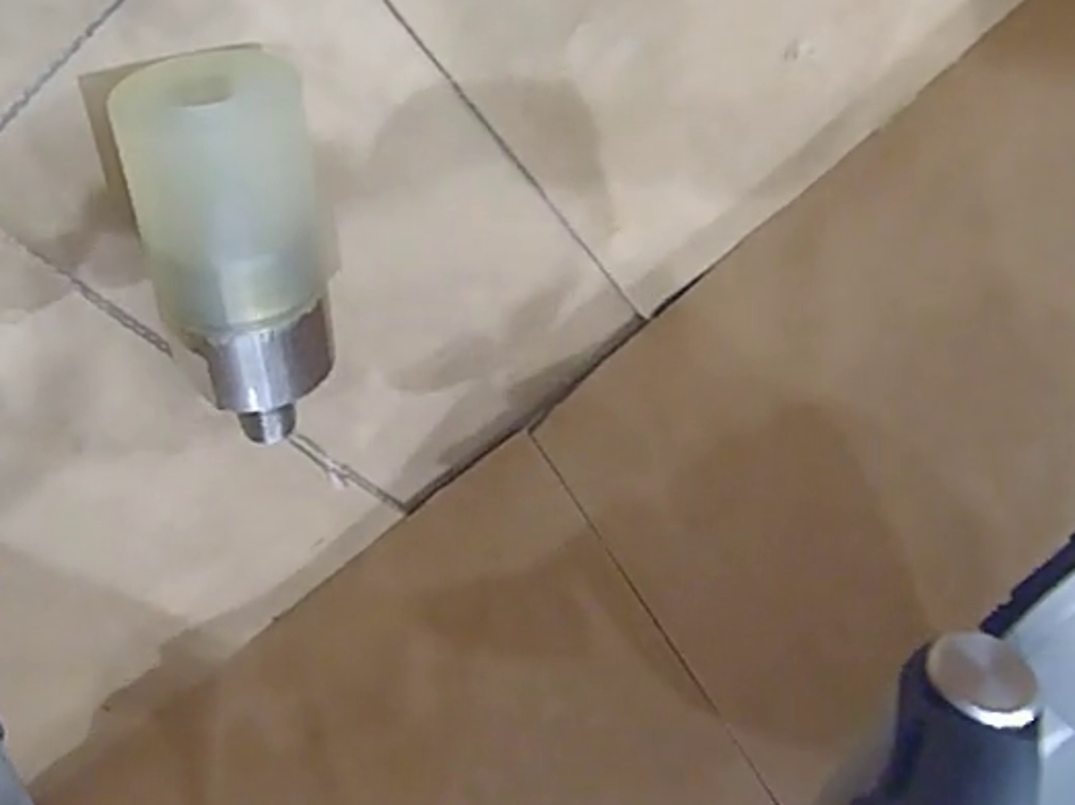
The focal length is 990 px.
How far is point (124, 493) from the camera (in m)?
0.18
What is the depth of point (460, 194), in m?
0.16
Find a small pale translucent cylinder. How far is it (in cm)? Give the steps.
Position in the image: (221, 196)
Edges: (146, 268), (330, 220)
Size in the image = √((330 - 146)² + (268 - 220)²) = 190 px
Actual size ≈ 2.6 cm
Distance = focal length · actual size / size in the image = 990 · 2.6 / 190 = 13.5 cm
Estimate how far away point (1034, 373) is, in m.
0.14
